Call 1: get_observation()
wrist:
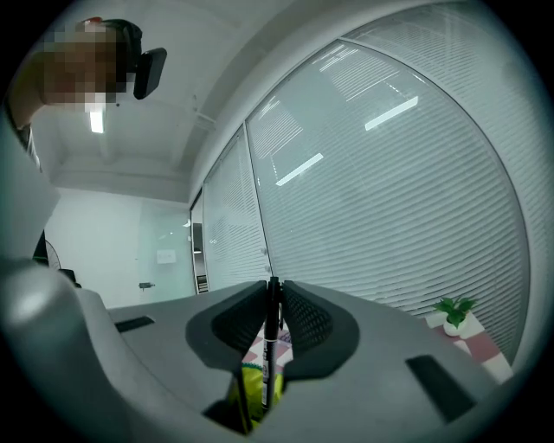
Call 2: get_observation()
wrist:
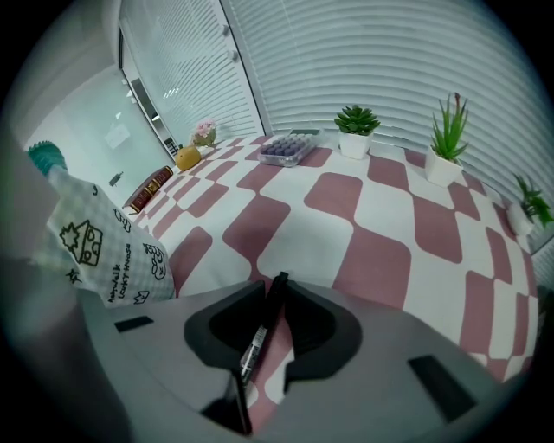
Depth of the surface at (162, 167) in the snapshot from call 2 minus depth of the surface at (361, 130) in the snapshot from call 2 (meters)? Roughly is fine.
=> 0.25
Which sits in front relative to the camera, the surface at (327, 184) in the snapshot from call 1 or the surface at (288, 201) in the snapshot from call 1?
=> surface at (327, 184) in the snapshot from call 1
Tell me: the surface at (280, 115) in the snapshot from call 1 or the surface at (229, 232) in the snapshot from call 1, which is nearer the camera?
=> surface at (280, 115) in the snapshot from call 1
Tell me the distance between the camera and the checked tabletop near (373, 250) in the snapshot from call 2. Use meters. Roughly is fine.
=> 0.10
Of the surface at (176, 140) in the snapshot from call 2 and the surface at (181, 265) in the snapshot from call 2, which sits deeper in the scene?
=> surface at (176, 140) in the snapshot from call 2
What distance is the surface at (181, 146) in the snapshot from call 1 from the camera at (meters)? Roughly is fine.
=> 1.85
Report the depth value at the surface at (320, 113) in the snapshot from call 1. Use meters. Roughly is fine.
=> 0.55
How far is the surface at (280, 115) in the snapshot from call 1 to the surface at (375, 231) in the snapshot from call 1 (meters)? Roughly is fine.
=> 0.89
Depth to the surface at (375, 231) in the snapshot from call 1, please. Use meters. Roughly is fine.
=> 0.38
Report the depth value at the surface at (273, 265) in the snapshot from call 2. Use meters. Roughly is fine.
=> 0.12
